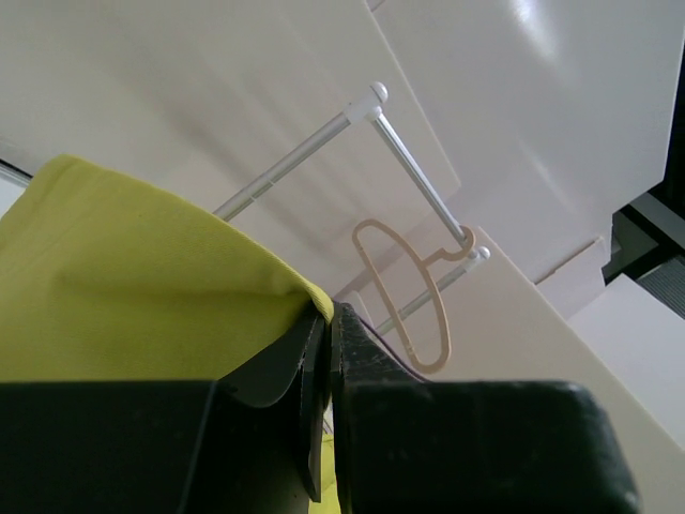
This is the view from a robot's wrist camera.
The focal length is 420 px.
range to the point at <65, 134> (inches): 24
range to the point at <472, 131> (inches): 39
range to the point at <623, 167> (inches): 53
